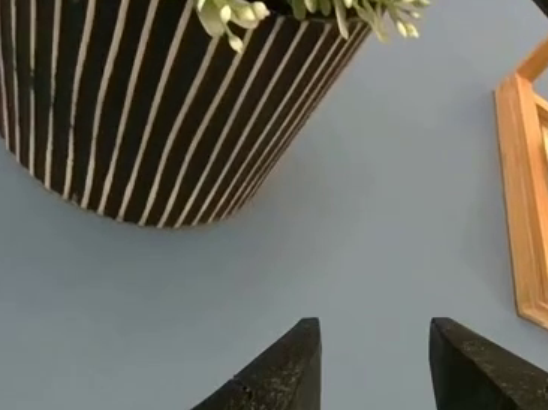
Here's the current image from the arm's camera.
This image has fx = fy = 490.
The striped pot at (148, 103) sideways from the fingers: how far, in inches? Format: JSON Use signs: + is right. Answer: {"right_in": -2.7}
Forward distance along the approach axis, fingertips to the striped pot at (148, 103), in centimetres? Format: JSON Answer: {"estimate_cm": 6.2}
